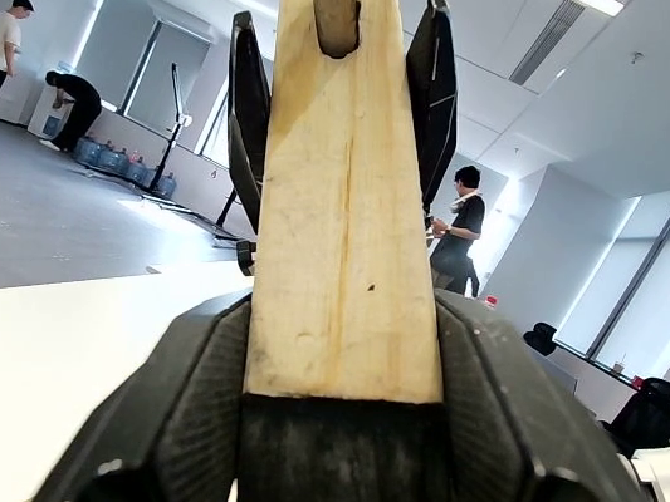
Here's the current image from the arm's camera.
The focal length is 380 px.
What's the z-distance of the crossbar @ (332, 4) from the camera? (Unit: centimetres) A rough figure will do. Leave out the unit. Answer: 10
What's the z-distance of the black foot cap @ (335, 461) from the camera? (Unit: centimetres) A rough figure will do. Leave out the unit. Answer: 7
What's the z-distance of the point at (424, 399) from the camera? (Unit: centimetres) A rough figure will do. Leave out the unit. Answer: 7
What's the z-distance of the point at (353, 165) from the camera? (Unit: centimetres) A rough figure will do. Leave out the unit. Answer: 9
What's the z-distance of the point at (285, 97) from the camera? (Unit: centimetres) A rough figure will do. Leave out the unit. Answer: 10
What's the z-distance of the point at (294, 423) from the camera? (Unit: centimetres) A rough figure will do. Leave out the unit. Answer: 7
